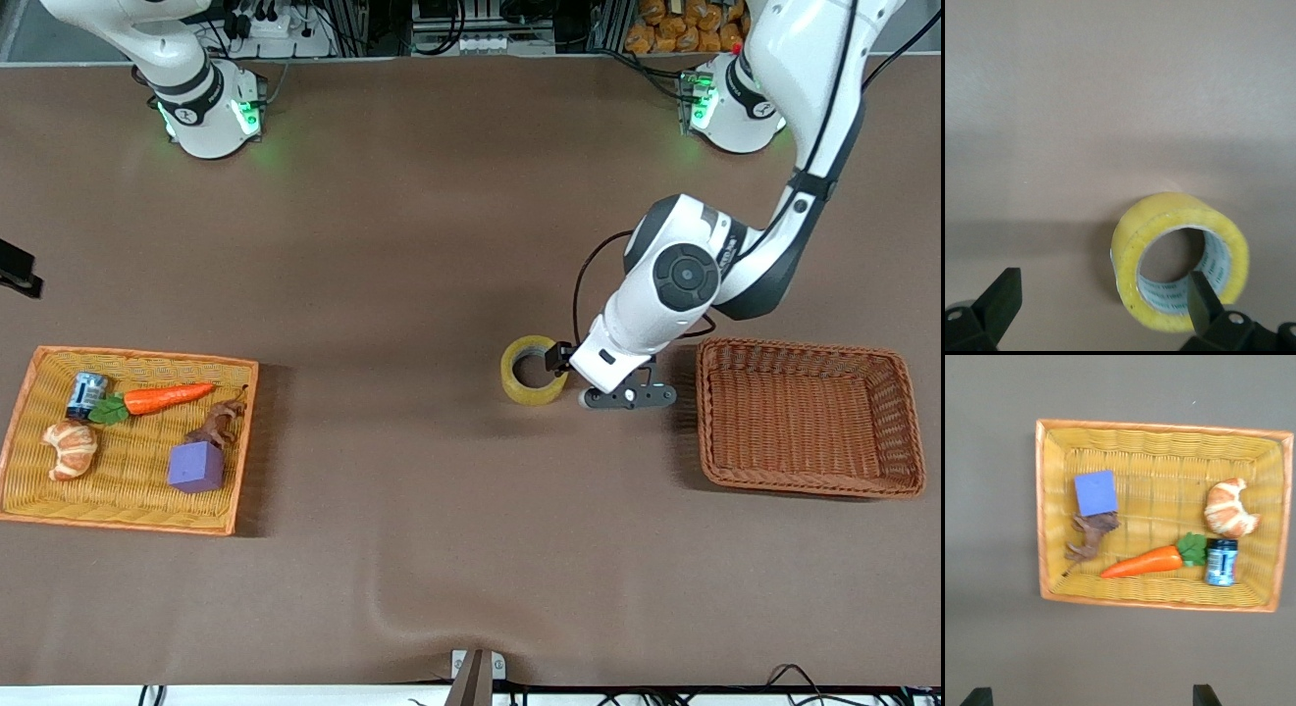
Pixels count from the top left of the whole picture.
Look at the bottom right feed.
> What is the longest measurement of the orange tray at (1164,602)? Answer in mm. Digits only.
396
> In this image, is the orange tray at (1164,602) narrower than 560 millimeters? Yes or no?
Yes.
